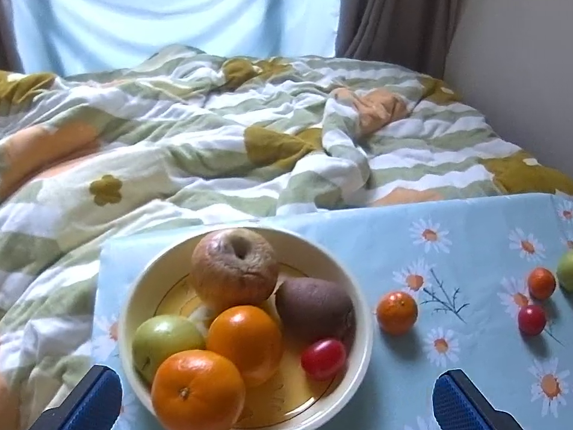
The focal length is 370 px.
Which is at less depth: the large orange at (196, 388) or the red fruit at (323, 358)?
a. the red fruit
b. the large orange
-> b. the large orange
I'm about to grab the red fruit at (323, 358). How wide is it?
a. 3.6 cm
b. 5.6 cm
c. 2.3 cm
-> a. 3.6 cm
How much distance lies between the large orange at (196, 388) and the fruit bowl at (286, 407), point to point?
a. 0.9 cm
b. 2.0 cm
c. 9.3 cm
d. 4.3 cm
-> c. 9.3 cm
